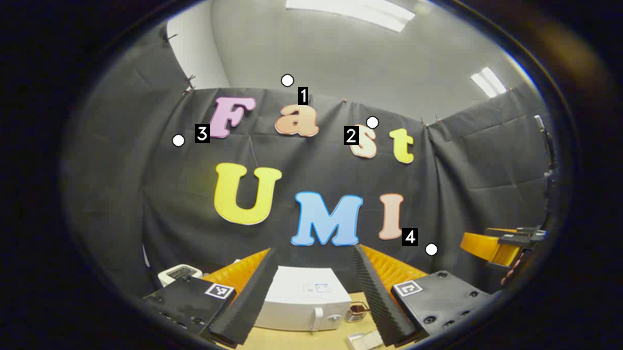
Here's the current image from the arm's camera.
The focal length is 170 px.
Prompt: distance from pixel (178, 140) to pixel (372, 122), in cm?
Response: About 131.9 centimeters, straight-line.

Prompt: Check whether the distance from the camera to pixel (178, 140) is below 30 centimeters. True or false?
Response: false

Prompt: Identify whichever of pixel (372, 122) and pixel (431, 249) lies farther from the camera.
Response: Pixel (372, 122) sits farther back.

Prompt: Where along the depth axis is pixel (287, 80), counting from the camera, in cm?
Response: I'd say 213.7 centimeters.

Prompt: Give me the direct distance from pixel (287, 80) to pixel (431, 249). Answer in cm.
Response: I'd say 286.9 centimeters.

